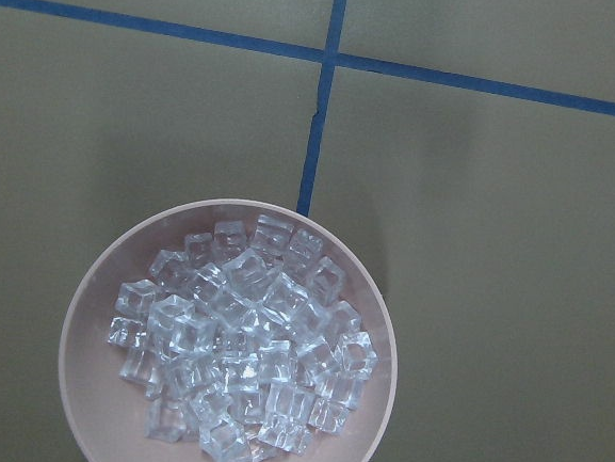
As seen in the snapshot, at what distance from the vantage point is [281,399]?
344 millimetres

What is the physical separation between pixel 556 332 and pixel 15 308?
0.433 meters

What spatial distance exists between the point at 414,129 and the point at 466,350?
182 millimetres

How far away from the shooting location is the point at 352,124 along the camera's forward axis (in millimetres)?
390

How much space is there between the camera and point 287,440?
34.7 centimetres

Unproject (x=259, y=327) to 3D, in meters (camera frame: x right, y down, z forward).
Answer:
(-0.033, 0.066, 0.339)

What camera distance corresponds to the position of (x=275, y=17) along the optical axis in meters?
0.387

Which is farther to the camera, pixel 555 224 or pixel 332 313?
pixel 555 224

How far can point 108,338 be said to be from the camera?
1.116ft

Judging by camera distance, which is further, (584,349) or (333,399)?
(584,349)

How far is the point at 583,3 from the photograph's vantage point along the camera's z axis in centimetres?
38.7

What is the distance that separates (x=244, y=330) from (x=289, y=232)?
7.5 centimetres

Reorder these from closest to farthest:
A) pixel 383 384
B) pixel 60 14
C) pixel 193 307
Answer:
pixel 383 384 < pixel 193 307 < pixel 60 14

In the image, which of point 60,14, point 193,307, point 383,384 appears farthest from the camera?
point 60,14

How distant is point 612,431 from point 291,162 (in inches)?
13.41

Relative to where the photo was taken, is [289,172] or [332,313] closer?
[332,313]

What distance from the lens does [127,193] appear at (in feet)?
1.285

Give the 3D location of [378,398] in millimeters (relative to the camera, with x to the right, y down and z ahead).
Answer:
(46, 107, 316)

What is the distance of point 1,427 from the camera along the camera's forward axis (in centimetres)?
39.7

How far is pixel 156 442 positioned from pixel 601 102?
1.396 feet

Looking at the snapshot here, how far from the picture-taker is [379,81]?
0.389 metres

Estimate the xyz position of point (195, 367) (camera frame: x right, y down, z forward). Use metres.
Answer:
(-0.076, 0.093, 0.338)

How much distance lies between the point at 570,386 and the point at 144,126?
401mm
